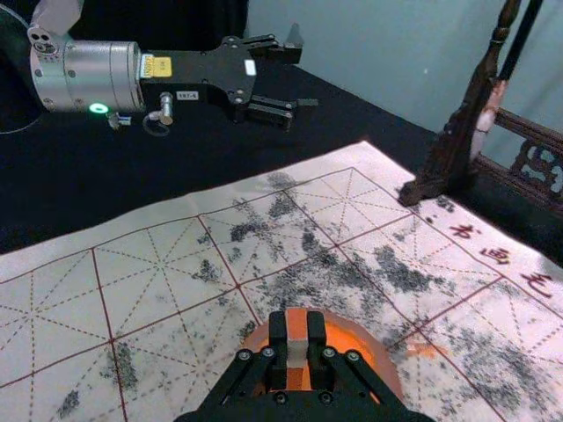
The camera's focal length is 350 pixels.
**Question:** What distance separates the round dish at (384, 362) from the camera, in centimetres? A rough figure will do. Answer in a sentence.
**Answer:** The round dish at (384, 362) has a depth from the camera of 21 cm.

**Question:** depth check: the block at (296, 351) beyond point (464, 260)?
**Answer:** No.

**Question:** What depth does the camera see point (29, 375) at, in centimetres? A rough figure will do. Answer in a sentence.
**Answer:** The distance from the camera to point (29, 375) is 22 cm.

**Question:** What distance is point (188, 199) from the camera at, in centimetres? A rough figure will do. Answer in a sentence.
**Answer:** From the viewpoint of this photo, point (188, 199) is 37 cm away.

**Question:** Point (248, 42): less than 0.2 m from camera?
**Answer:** No.

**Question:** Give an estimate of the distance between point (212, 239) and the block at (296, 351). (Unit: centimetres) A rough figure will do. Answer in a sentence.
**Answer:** In the real scene, point (212, 239) and the block at (296, 351) are separated by 18 cm, point to point.

